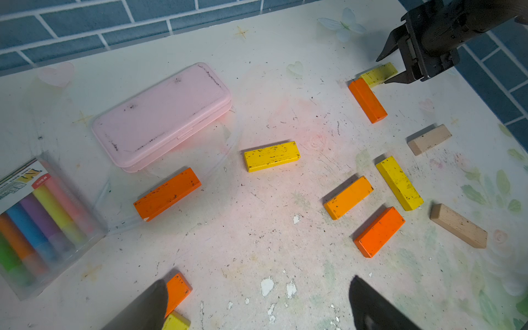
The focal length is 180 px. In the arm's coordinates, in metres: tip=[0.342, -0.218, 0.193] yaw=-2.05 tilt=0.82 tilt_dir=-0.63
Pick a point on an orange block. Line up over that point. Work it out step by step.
Orange block: at (367, 100)
Going straight down, the gripper lands at: (238, 257)
Offset right in the picture ≈ 0.237 m
Offset up in the picture ≈ 0.258 m
Picture right, in the arm's axes = (cos(yaw), sin(yaw)) = (cos(-2.05), sin(-2.05)) = (-0.461, -0.887)
Picture up, in the arm's axes = (-sin(yaw), cos(yaw)) = (0.887, -0.461)
Move = offset right · picture right + offset up · picture up = 0.237 · (-0.461, -0.887) + 0.258 · (0.887, -0.461) = (0.120, -0.329) m
New position = tip + move = (0.342, -0.218) + (0.120, -0.329) = (0.462, -0.547) m
Length of the move = √(0.120² + (-0.329)²) = 0.350 m
Lined up to begin with (within 0.02 m)? 0.350 ≥ 0.02, so no
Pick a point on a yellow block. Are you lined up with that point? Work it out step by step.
Yellow block: at (374, 77)
Going straight down, the gripper lands at: (238, 257)
Offset right in the picture ≈ 0.264 m
Offset up in the picture ≈ 0.314 m
Picture right, in the arm's axes = (cos(yaw), sin(yaw)) = (cos(-2.05), sin(-2.05)) = (-0.461, -0.887)
Picture up, in the arm's axes = (-sin(yaw), cos(yaw)) = (0.887, -0.461)
Move = offset right · picture right + offset up · picture up = 0.264 · (-0.461, -0.887) + 0.314 · (0.887, -0.461) = (0.157, -0.379) m
New position = tip + move = (0.342, -0.218) + (0.157, -0.379) = (0.499, -0.597) m
Length of the move = √(0.157² + (-0.379)²) = 0.410 m
Lined up (within 0.02 m)? 0.410 ≥ 0.02, so no
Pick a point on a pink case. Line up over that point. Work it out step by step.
Pink case: at (163, 114)
Going straight down, the gripper lands at: (238, 257)
Offset right in the picture ≈ -0.120 m
Offset up in the picture ≈ 0.189 m
Picture right, in the arm's axes = (cos(yaw), sin(yaw)) = (cos(-2.05), sin(-2.05)) = (-0.461, -0.887)
Picture up, in the arm's axes = (-sin(yaw), cos(yaw)) = (0.887, -0.461)
Move = offset right · picture right + offset up · picture up = -0.120 · (-0.461, -0.887) + 0.189 · (0.887, -0.461) = (0.223, 0.019) m
New position = tip + move = (0.342, -0.218) + (0.223, 0.019) = (0.565, -0.199) m
Length of the move = √(0.223² + 0.019²) = 0.224 m
Lined up to begin with (within 0.02 m)? 0.224 ≥ 0.02, so no
